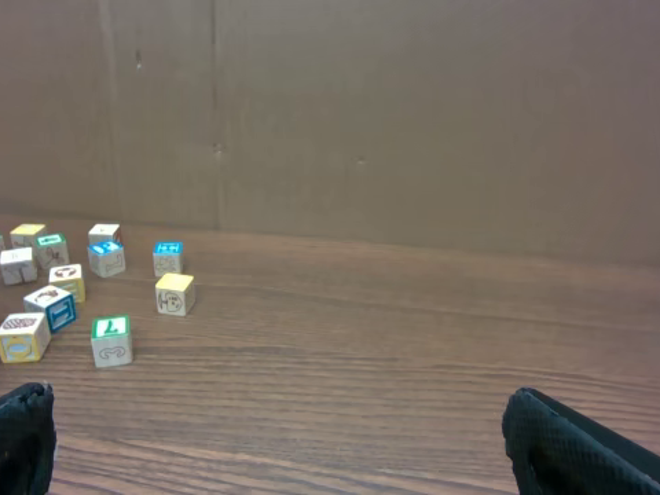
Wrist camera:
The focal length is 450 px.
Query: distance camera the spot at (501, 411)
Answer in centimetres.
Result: 36.3 centimetres
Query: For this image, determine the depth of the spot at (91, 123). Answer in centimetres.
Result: 57.9 centimetres
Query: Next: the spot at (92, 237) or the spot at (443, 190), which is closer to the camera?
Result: the spot at (92, 237)
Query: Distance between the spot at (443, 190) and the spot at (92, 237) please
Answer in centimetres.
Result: 45.2 centimetres
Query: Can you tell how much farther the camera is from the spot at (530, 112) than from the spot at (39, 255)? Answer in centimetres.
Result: 7.5 centimetres
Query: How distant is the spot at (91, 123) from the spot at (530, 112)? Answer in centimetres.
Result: 56.7 centimetres
